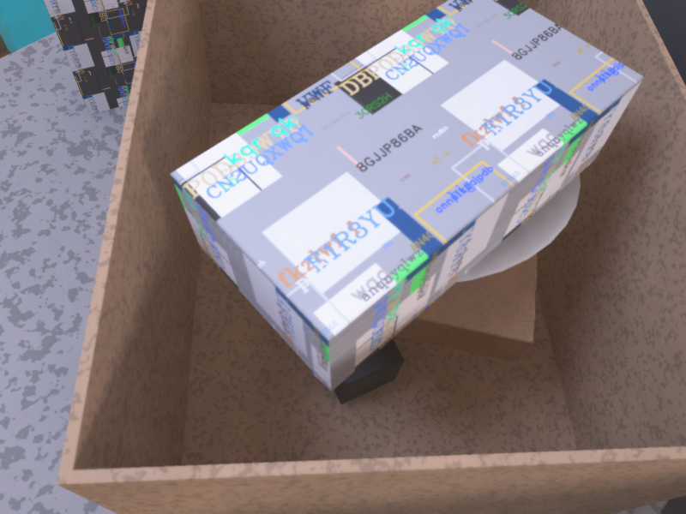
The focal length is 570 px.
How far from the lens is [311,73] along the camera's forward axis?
54.7cm

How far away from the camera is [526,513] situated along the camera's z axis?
359mm

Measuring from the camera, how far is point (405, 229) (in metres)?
0.242

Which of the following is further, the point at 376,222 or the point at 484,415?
the point at 484,415

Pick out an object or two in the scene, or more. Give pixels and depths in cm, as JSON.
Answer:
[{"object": "box", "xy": [400, 173], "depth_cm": 25.7}]

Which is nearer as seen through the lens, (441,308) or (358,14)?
(441,308)

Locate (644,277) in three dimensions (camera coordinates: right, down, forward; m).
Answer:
(0.185, 0.013, 0.349)

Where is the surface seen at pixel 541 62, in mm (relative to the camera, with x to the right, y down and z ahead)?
(103, -100, 294)

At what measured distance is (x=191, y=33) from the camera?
0.441m

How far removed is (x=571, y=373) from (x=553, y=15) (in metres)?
0.289

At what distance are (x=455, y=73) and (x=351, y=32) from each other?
25.0 centimetres

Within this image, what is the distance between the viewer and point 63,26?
471mm

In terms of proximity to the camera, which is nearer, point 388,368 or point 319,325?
point 319,325

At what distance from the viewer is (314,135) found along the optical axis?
0.268 m

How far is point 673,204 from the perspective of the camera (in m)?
0.323

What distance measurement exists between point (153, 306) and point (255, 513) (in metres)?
0.120

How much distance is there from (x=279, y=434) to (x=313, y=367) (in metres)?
0.164

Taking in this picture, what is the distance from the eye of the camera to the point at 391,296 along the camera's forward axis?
0.775 ft
